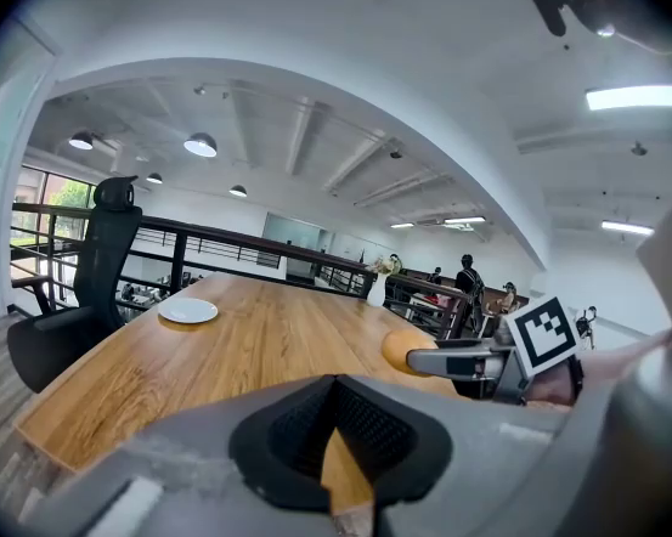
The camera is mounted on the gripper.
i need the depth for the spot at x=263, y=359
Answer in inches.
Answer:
12.8 in.
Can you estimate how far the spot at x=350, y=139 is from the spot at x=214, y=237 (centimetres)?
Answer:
393.1 cm.
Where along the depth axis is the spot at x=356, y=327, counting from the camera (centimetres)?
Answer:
65.4 cm.
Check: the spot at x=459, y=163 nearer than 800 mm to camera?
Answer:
No.
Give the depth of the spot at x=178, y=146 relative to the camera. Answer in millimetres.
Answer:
3877 mm.
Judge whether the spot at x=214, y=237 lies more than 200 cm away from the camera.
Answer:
No.
